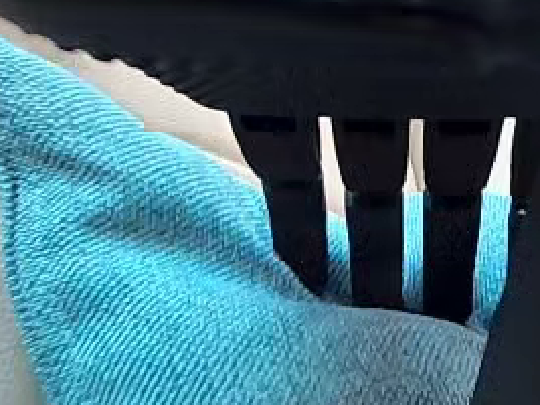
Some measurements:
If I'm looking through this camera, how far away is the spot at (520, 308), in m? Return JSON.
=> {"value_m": 0.058}
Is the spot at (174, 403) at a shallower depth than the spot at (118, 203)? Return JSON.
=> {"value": true}
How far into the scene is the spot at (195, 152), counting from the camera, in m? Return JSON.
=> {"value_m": 0.156}
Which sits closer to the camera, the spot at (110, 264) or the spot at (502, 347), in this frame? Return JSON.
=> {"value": "spot at (502, 347)"}
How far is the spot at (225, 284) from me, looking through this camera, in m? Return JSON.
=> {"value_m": 0.131}
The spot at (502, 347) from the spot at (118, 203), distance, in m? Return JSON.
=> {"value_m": 0.099}
